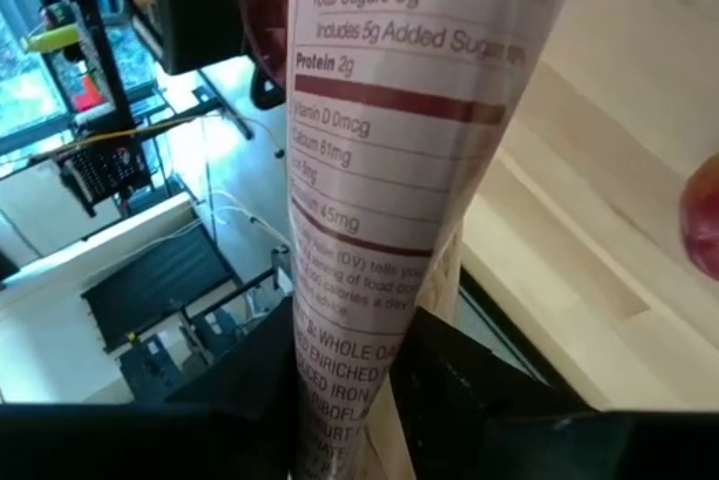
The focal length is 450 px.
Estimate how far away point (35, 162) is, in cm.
367.2
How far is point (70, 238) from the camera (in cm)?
441.7
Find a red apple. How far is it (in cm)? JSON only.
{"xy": [710, 191], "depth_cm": 21.6}
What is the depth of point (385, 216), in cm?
6.0
